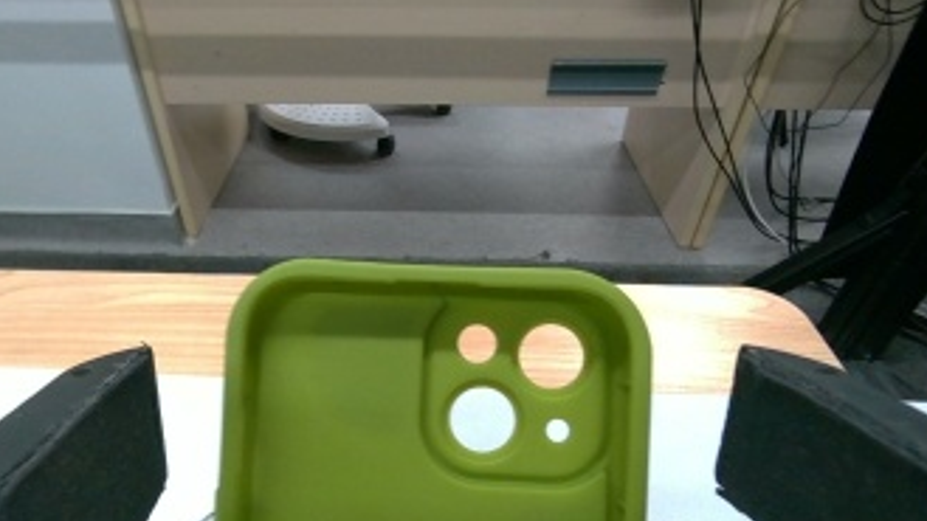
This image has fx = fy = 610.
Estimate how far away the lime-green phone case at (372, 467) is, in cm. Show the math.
Actual span ~ 7.9 cm
Opposite edges: (223, 462), (646, 477)
Span in pixels = sqrt((646 - 223)**2 + (477 - 462)**2) = 423 px
Distance from the camera = focal length * actual span / span in pixels = 610 * 7.9 / 423 = 11.4 cm
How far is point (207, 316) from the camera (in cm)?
30.1
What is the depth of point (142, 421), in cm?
8.6
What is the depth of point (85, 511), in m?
0.072
